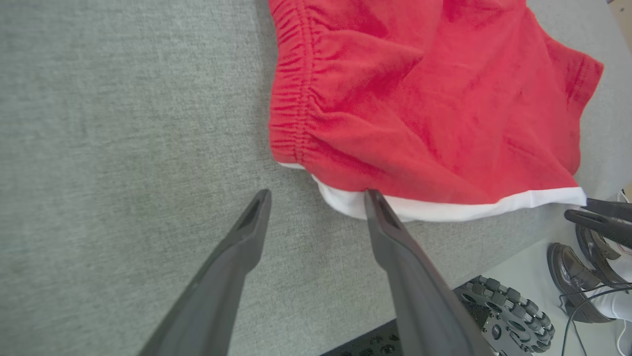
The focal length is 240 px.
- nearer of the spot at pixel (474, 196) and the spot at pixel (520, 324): spot at pixel (474, 196)
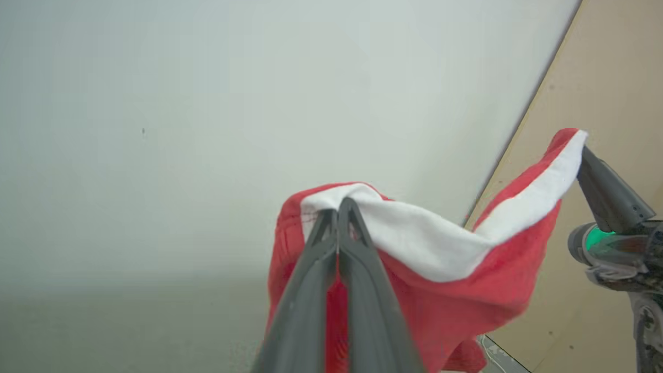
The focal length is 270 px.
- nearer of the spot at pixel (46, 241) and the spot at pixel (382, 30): spot at pixel (46, 241)
